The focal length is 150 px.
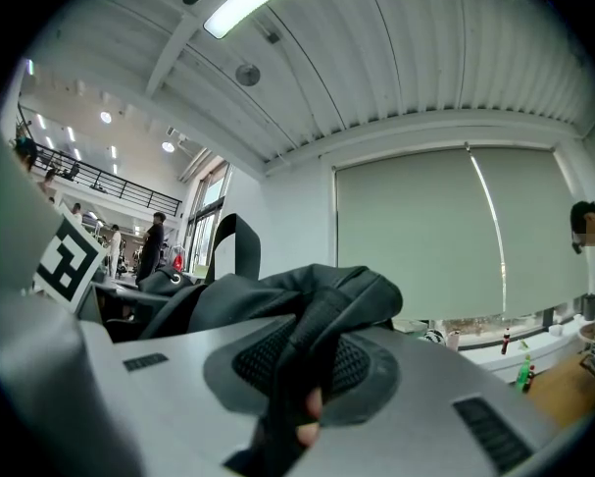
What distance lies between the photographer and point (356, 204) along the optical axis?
83.95 inches

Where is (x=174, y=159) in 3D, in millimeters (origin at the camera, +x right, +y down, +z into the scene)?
(-6762, -4357, 6280)

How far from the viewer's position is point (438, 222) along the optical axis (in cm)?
146.5

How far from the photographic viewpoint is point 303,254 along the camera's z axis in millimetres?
2174

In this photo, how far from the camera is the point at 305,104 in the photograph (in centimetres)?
173.8

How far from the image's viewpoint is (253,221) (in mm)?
2959

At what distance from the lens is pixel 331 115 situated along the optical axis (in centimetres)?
188.0

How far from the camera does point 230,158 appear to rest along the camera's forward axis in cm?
241.7

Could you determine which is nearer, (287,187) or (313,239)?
(313,239)

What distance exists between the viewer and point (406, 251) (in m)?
1.63

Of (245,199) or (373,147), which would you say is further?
(245,199)

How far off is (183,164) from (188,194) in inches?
83.58

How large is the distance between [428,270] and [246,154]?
3.48 metres

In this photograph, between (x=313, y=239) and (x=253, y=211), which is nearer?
(x=313, y=239)

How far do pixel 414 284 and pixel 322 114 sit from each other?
2.71 meters

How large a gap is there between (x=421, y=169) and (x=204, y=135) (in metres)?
3.37

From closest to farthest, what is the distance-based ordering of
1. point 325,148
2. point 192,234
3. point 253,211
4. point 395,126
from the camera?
1. point 395,126
2. point 325,148
3. point 253,211
4. point 192,234

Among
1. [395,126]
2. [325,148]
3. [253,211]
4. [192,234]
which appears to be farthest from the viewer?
[192,234]

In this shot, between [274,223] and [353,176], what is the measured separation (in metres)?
1.57

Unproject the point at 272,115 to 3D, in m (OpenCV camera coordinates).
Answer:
(-0.410, -1.938, 1.934)

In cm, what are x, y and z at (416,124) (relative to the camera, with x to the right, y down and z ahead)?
(174.9, -171.4, 150.6)

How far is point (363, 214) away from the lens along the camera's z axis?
2.04 metres

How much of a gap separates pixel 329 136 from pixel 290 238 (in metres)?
1.90
